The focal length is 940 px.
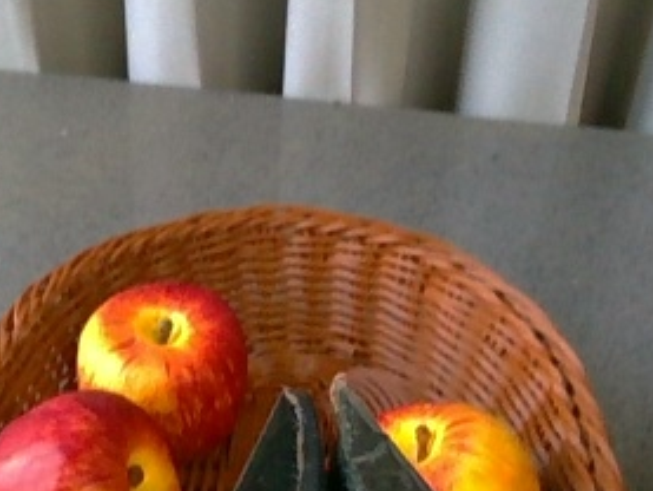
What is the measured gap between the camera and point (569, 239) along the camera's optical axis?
0.575 meters

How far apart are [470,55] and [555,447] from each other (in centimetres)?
40.4

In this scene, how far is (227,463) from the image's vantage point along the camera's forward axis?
1.265 feet

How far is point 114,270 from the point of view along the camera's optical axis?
0.416m

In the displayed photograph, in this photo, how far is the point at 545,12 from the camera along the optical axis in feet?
2.122

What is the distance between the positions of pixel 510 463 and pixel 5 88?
0.533 m

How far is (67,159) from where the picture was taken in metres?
0.617

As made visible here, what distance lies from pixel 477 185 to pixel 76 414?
0.380 meters

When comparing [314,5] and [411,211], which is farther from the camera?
[314,5]

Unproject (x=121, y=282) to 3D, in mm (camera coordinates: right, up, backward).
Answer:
(-93, -16, -419)

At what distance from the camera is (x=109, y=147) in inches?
24.88

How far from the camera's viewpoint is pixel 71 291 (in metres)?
0.400

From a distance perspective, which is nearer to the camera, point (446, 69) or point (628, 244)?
point (628, 244)

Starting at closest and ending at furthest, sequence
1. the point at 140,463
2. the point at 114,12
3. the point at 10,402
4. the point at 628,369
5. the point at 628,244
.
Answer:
the point at 140,463
the point at 10,402
the point at 628,369
the point at 628,244
the point at 114,12

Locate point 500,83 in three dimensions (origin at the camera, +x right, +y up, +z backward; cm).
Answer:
(12.3, 11.6, -68.6)

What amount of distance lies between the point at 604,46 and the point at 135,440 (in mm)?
496

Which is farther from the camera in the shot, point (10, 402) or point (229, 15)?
point (229, 15)

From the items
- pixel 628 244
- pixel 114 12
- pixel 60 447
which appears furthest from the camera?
pixel 114 12

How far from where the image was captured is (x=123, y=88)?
2.338 feet

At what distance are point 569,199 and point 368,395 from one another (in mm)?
248

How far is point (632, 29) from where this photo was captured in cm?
68.4

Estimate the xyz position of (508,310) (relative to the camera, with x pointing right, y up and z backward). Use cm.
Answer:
(7.3, -2.6, -39.4)

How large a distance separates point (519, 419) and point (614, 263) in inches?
8.24
